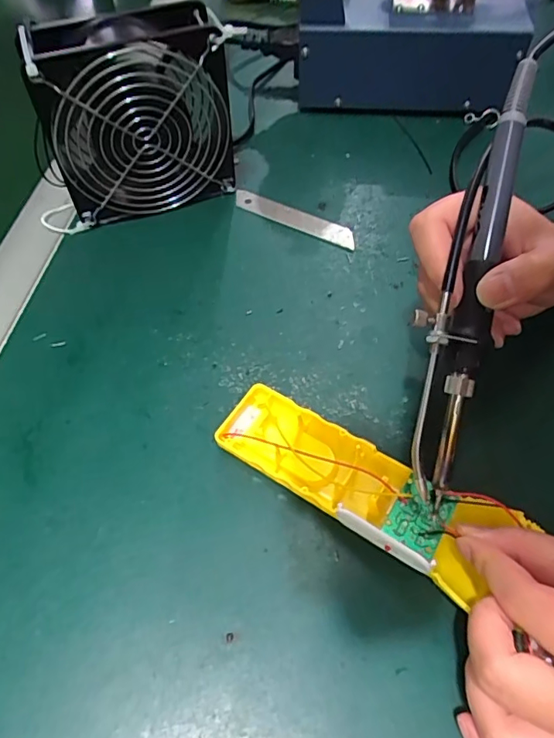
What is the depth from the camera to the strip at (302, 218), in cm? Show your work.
Opposite edges: (235, 196), (354, 241)
Actual span parallel to the image plane ≈ 9.7 cm
Span in the image = √((354 - 235)² + (241 - 196)²) = 127 px
Focal length ≈ 530 px
Depth = focal length × actual span / span in the image = 530 × 9.7 / 127 = 40.5 cm
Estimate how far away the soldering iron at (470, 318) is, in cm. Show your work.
Opposite edges: (529, 57), (419, 495)
Actual span parallel to the image plane ≈ 21.2 cm
Span in the image = √((529 - 419)² + (495 - 57)²) = 452 px
Depth = focal length × actual span / span in the image = 530 × 21.2 / 452 = 24.9 cm
